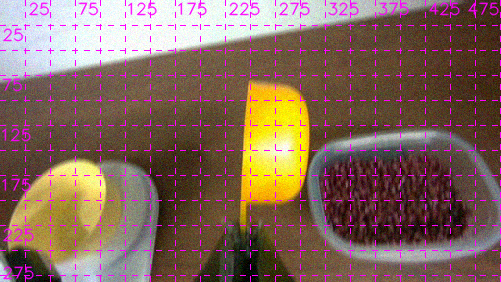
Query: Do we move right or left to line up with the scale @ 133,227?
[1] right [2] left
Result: 2
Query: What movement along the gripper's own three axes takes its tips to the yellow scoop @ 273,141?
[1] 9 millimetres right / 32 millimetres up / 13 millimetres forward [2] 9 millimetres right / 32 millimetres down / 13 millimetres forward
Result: 1
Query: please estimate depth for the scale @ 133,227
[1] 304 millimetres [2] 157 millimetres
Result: 1
